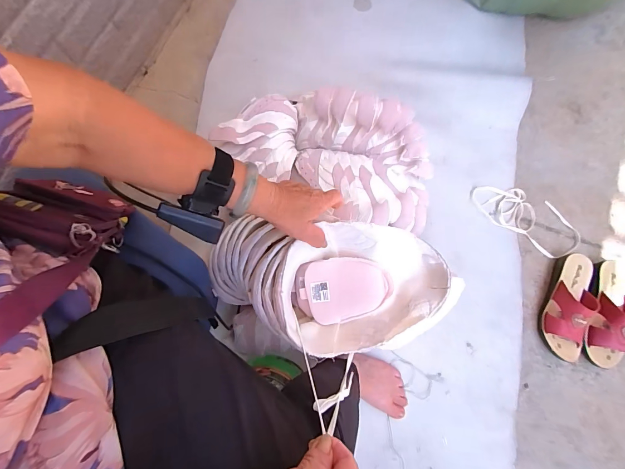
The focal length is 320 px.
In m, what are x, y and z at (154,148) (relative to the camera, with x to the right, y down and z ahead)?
(-0.139, -0.076, 0.283)

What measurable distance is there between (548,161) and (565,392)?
531 mm

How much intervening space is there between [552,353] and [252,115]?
79.9cm

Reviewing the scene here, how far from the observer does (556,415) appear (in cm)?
67.2

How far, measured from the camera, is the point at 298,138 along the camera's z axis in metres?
0.689

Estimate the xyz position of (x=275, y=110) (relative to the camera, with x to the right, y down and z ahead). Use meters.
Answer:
(-0.074, -0.247, 0.641)

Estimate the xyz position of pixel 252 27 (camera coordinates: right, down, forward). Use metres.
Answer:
(-0.154, -0.534, 0.831)

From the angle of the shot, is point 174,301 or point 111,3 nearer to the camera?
point 174,301

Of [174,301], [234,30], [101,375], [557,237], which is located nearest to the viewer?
[101,375]

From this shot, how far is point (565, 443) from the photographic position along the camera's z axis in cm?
65.7

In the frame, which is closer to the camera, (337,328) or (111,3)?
(337,328)

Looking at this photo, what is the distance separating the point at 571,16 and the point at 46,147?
1.191 metres

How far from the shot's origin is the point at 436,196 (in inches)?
30.45

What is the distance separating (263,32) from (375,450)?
1.000 m

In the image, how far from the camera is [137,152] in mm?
280

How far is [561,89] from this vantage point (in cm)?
83.7

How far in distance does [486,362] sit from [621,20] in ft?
3.267

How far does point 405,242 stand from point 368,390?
1.249 ft

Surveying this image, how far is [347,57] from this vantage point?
841 mm

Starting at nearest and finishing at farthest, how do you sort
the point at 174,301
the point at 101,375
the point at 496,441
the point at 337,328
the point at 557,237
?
the point at 101,375, the point at 174,301, the point at 337,328, the point at 496,441, the point at 557,237

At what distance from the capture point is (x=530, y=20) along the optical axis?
0.851m

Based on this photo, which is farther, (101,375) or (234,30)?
(234,30)

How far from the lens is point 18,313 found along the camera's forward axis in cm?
18.2
